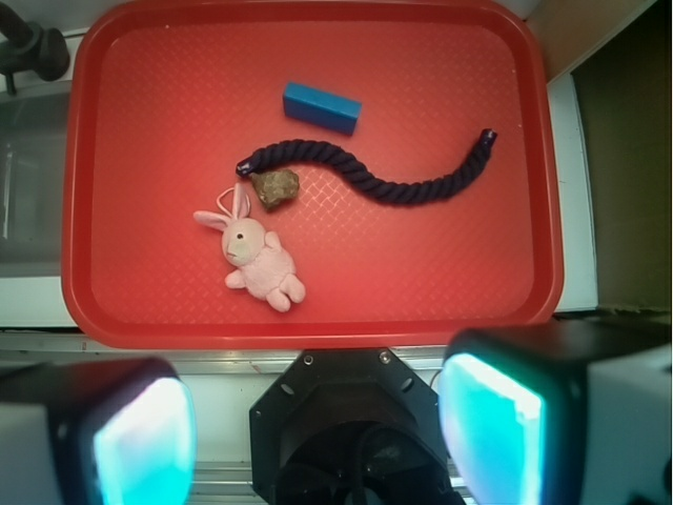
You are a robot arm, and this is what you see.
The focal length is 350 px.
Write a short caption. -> A plush bunny, a twisted rope, a stone and a block lie on a tray.
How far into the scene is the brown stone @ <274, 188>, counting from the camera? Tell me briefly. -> Roughly 26.7 centimeters.
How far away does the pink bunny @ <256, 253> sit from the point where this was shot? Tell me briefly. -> 25.4 centimeters from the camera.
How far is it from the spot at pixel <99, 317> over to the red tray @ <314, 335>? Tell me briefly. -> Around 17.5 centimeters, point to point.
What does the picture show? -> It shows a tray seen from above holding a plush rabbit, a dark twisted rope, a stone and a rectangular block, with gripper parts at the bottom edge.
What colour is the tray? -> The tray is red.
